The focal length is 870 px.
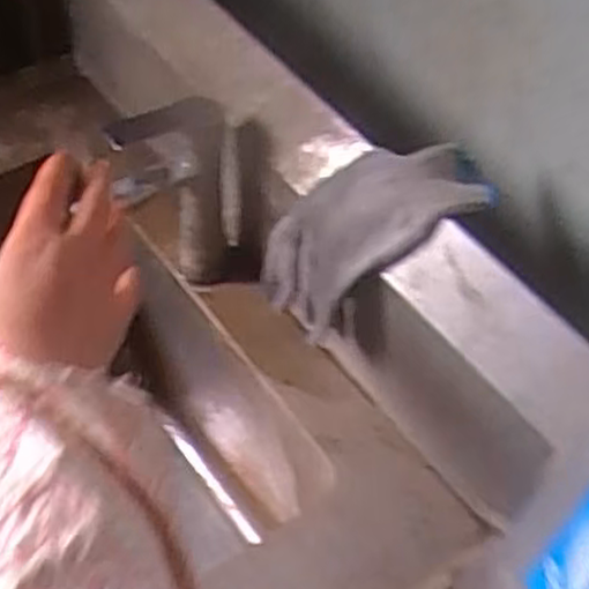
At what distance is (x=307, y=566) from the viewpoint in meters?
0.558

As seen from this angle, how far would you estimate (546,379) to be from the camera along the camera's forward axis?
475 millimetres

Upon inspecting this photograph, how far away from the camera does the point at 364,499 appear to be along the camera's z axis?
593 mm

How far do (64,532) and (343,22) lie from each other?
0.533 meters

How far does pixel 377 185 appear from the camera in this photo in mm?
533

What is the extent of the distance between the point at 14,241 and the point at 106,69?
1.330 feet

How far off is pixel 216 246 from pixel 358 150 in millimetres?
162

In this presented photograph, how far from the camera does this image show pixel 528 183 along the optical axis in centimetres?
58.1

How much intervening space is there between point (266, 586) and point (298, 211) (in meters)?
0.241

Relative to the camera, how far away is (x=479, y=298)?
50.9 centimetres

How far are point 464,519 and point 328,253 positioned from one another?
20.0cm

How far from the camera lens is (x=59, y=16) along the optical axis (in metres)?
0.777

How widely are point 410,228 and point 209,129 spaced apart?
162 millimetres

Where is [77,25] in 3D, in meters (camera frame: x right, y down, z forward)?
(-0.193, -0.239, 0.787)

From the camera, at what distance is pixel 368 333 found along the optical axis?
609 mm

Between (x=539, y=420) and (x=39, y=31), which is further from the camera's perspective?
(x=39, y=31)

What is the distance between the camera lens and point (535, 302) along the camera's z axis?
0.491 meters

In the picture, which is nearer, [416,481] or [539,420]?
[539,420]

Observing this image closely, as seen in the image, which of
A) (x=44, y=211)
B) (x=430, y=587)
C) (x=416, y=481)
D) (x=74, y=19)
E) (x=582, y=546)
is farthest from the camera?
(x=74, y=19)

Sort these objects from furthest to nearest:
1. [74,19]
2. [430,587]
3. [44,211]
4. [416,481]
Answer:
[74,19] > [416,481] > [430,587] > [44,211]

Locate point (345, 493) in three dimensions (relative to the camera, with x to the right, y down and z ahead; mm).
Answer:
(35, 137, 596)

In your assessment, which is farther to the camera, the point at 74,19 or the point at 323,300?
the point at 74,19

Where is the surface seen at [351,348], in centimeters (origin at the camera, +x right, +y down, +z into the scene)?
(4.1, 3.9, 63.1)
